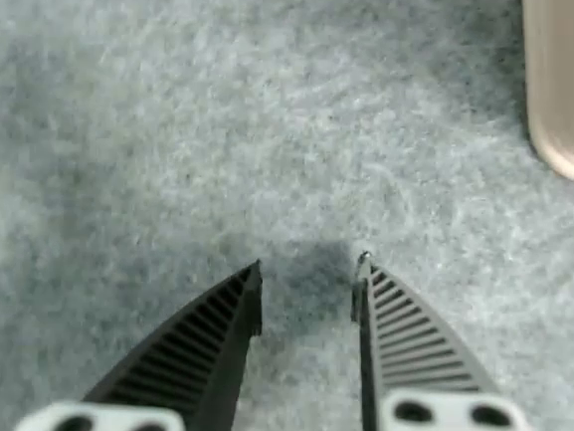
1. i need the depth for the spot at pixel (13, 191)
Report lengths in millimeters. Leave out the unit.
146
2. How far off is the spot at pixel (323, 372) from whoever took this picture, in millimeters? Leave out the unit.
128
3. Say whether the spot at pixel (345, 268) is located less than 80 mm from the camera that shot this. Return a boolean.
False
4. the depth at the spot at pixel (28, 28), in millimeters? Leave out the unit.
152
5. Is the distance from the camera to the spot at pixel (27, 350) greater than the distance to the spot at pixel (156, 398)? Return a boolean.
True
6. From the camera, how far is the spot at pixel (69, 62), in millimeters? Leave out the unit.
149
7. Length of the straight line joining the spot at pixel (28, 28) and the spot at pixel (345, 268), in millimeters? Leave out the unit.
133
